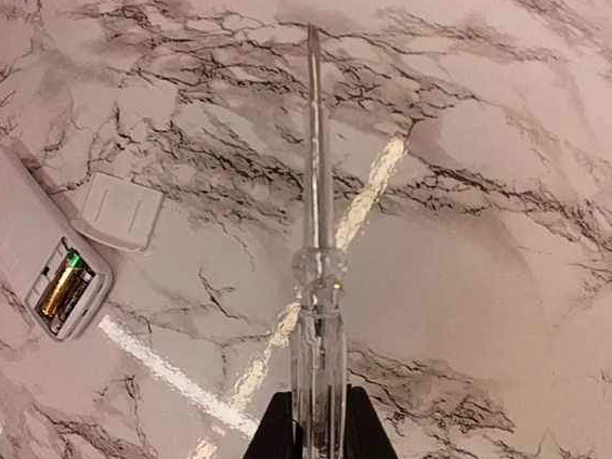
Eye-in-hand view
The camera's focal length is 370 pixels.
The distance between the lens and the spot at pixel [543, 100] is 18.2 centimetres.
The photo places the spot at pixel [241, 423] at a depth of 16.6 centimetres.
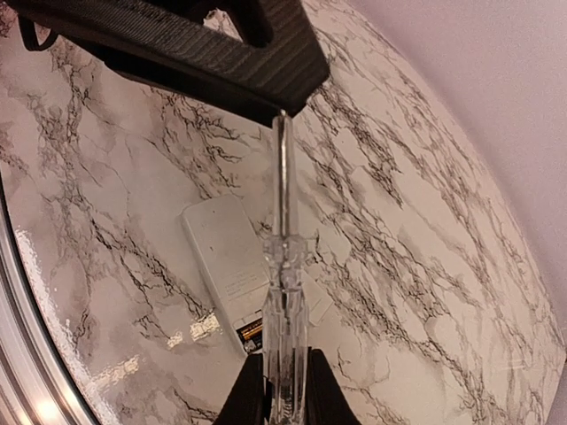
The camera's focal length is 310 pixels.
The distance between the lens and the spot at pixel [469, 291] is 35.5 centimetres.
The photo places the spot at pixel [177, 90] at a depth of 10.2 centimetres.
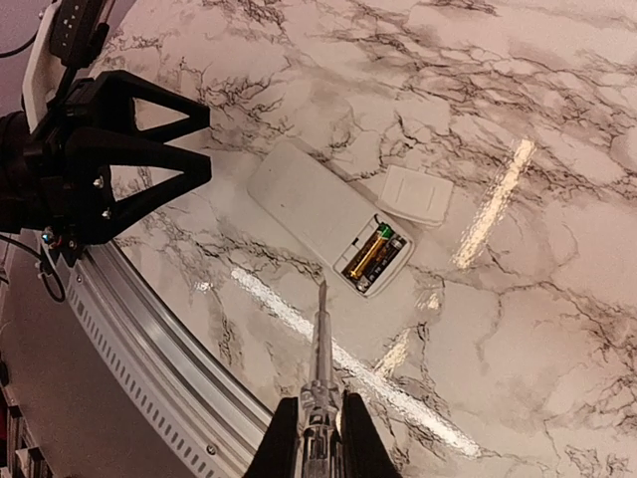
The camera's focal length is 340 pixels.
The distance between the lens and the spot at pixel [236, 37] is 32.2 centimetres.
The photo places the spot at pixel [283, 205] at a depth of 25.2 centimetres.
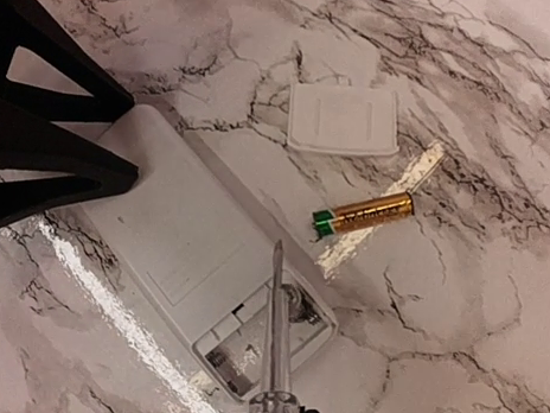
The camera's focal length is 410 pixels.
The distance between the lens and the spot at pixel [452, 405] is 15.5 centimetres.
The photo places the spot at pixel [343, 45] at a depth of 18.9 centimetres.
